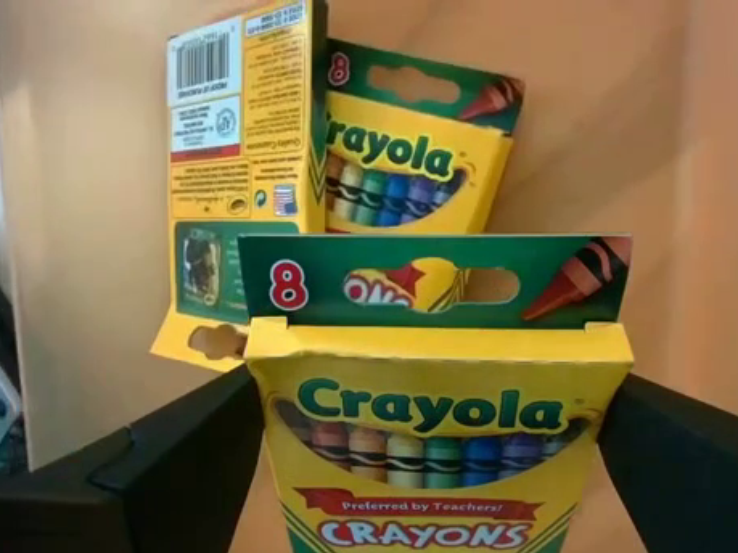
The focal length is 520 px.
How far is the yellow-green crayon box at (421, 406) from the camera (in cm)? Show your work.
Real size ≈ 6.3 cm
Opposite edges: (264, 406), (606, 406)
Size in the image = 606 − 264 = 342 px
Depth = focal length × real size ÷ size in the image = 520 × 6.3 ÷ 342 = 9.6 cm
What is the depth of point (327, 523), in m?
0.113
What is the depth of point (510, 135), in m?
0.144
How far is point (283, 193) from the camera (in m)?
0.155
